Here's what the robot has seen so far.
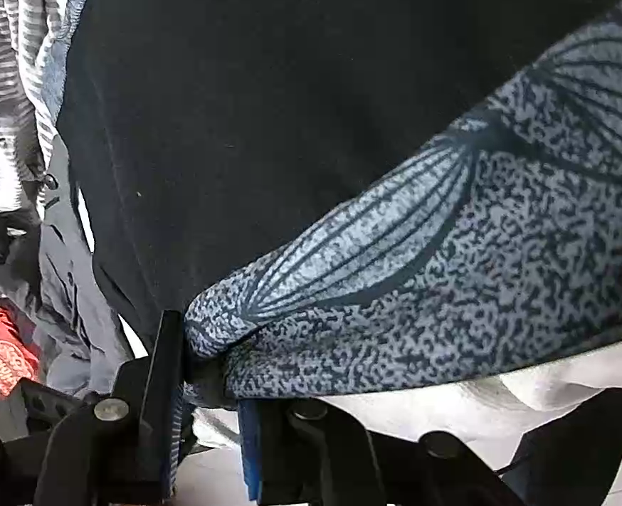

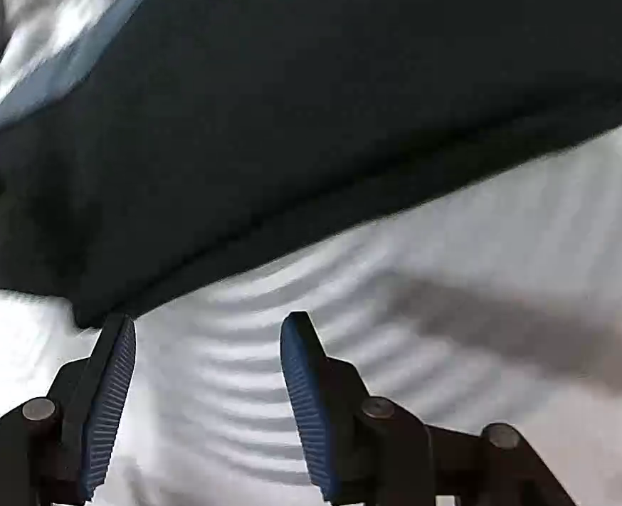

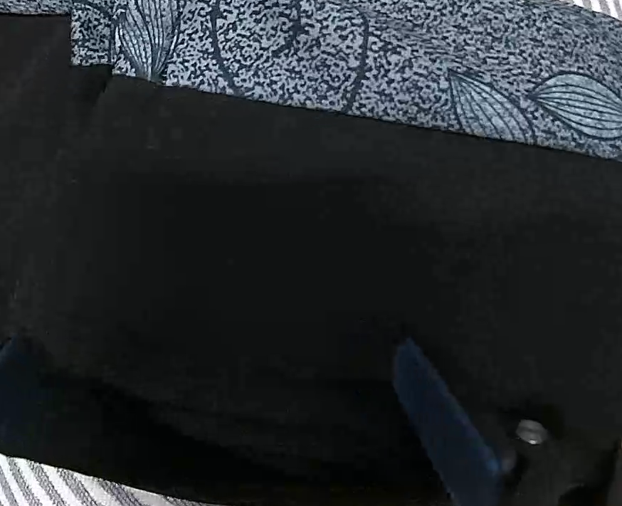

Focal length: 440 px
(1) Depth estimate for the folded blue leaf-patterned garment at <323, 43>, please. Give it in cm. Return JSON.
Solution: {"result_cm": 12}
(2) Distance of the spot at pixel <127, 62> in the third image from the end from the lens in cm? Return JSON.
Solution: {"result_cm": 23}
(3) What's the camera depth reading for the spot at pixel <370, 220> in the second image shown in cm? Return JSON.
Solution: {"result_cm": 15}
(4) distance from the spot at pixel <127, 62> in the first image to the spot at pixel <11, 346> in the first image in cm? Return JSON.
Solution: {"result_cm": 143}
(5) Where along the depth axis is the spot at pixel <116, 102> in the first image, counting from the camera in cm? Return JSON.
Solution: {"result_cm": 25}
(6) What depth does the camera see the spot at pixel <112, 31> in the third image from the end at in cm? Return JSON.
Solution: {"result_cm": 23}
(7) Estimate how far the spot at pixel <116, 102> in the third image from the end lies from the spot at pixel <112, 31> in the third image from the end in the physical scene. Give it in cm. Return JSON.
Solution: {"result_cm": 5}
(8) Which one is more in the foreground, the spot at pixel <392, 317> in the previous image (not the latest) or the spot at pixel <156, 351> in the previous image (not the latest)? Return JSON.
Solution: {"result": "spot at pixel <392, 317> in the previous image (not the latest)"}
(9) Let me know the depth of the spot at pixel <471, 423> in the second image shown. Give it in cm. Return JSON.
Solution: {"result_cm": 13}
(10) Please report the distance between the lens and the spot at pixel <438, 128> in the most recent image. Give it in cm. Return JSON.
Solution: {"result_cm": 13}
